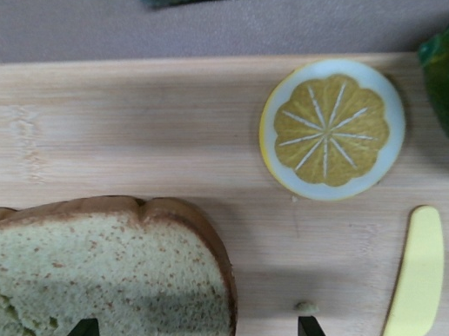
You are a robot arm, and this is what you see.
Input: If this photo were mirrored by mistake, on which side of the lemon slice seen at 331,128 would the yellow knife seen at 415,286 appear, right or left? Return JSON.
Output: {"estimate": "left"}
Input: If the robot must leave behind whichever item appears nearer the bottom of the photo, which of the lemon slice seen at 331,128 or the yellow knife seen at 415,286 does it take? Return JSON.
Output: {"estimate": "the lemon slice"}
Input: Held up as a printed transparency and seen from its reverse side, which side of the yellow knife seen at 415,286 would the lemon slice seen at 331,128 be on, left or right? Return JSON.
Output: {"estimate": "right"}
